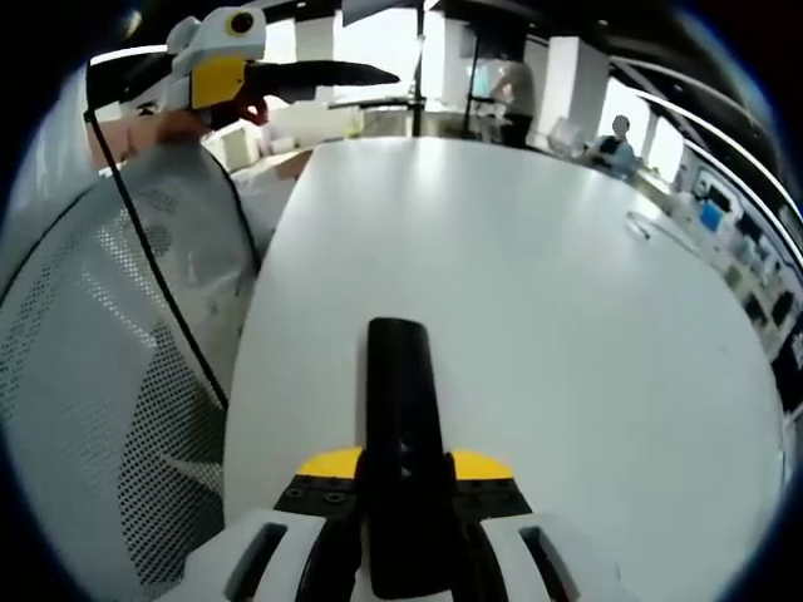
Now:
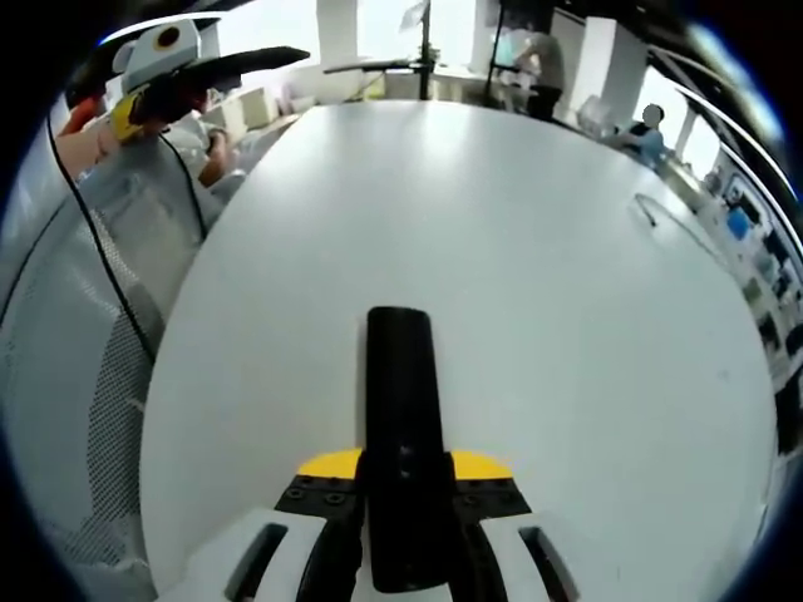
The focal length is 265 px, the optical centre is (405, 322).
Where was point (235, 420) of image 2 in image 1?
hidden
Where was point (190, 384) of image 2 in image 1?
[298, 429]
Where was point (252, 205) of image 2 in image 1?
[310, 232]
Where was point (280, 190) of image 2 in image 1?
[337, 218]
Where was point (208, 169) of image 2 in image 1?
hidden
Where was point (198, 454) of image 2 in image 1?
hidden
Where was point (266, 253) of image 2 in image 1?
[356, 280]
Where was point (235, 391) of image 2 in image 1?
hidden
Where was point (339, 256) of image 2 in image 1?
[439, 282]
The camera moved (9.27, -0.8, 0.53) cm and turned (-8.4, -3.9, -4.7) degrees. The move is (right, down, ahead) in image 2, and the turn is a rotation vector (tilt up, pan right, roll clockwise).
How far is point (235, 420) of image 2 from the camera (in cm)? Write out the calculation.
Same point in image 1: hidden, so can't triangulate
Estimated depth ≈ 12.4 cm
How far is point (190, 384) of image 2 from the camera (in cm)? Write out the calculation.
Same point in image 1: (298, 429)
Lens distortion: too large to triangulate
Estimated depth ≈ 13.1 cm
